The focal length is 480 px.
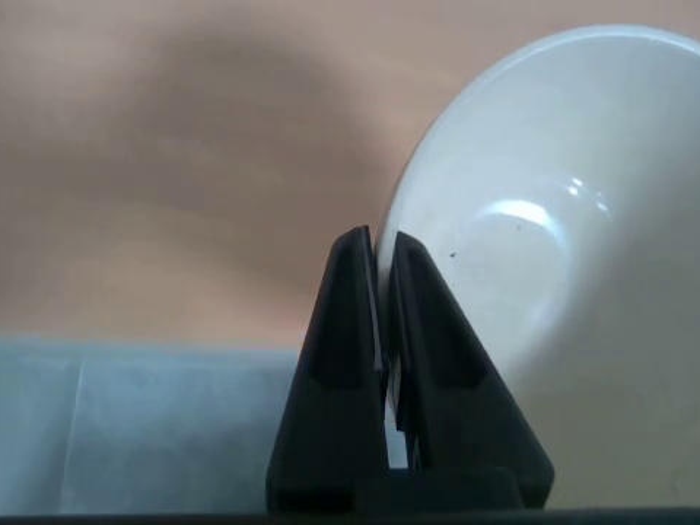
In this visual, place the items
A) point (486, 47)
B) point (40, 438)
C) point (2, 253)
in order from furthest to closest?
point (40, 438) → point (486, 47) → point (2, 253)

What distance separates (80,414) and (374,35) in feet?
2.76

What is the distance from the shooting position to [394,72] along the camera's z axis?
30.7 centimetres

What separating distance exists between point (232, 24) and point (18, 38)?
4.44 inches

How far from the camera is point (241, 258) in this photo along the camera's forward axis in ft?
0.84

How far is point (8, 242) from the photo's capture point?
8.95 inches

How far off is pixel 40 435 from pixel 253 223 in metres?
0.70

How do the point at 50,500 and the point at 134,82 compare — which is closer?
the point at 134,82

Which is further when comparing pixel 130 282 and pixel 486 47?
pixel 486 47

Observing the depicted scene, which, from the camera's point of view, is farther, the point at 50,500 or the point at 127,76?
the point at 50,500

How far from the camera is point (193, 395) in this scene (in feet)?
2.95

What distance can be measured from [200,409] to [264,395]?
123 millimetres

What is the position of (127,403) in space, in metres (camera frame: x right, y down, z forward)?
(-0.409, 0.259, 0.864)

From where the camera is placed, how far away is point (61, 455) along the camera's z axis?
821 mm

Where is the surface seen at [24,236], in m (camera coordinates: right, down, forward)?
(-0.160, -0.012, 0.230)

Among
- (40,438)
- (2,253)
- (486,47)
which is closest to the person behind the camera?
(2,253)

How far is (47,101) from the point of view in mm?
245

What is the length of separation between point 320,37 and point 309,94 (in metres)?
0.04

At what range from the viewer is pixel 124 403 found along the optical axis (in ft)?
2.83

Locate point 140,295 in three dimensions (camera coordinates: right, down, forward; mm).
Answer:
(-106, 17, 240)

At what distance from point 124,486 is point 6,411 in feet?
1.06

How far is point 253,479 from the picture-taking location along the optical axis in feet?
2.97

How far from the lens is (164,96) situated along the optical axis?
26.3 cm
